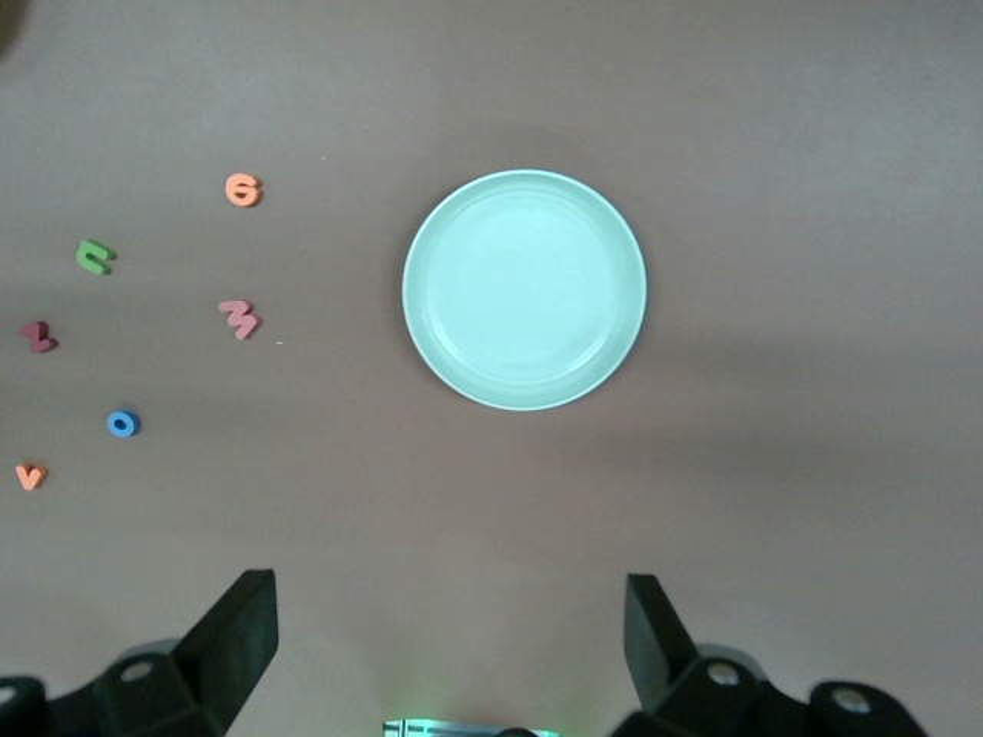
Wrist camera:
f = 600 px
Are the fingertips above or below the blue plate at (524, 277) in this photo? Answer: below
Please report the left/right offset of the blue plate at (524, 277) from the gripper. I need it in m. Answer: 0.039 metres right
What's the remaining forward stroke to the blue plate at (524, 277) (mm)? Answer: 351 millimetres
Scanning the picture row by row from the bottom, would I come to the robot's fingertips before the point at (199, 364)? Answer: yes
